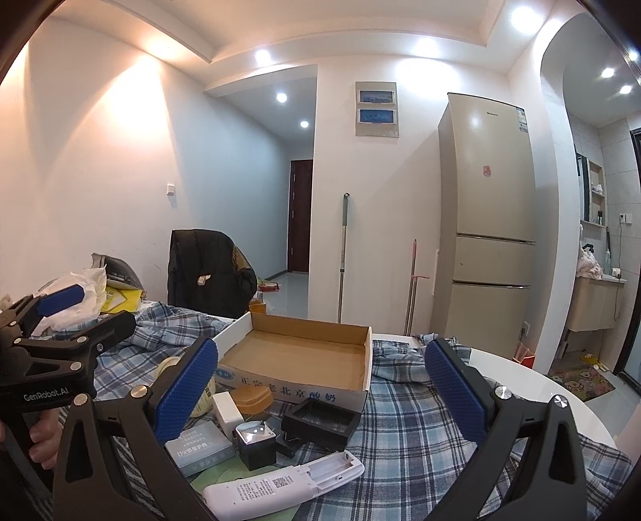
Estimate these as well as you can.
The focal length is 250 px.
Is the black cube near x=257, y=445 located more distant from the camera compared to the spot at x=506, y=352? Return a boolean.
False
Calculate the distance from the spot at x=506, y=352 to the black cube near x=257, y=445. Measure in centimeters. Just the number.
154.7
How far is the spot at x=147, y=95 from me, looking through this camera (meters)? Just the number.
1.264
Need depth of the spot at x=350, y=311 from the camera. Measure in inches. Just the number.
70.9
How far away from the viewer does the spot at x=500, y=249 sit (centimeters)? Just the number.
104.3
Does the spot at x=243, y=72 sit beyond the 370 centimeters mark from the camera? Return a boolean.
False
